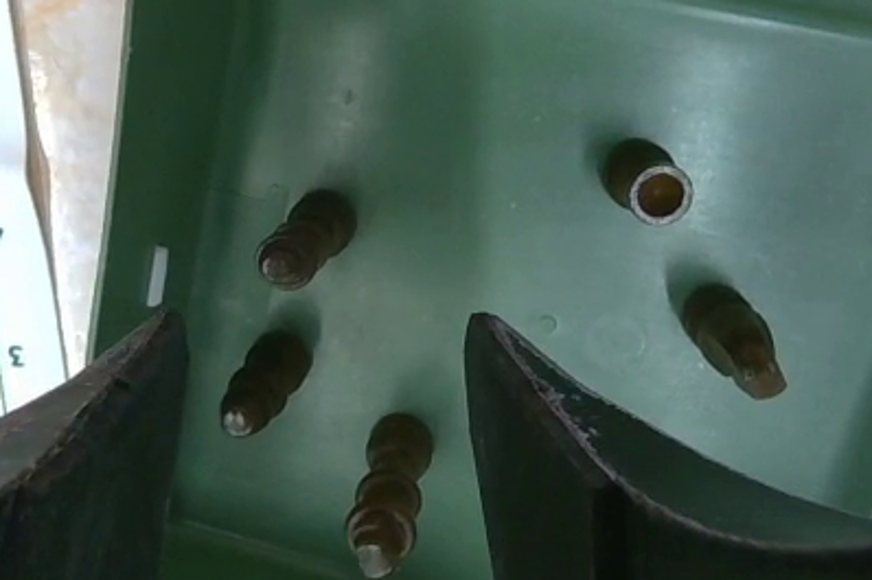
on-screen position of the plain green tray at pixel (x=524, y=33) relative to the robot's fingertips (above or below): Above.
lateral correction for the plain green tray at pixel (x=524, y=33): Right 2 inches.
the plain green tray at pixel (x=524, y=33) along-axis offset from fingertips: 3 inches.
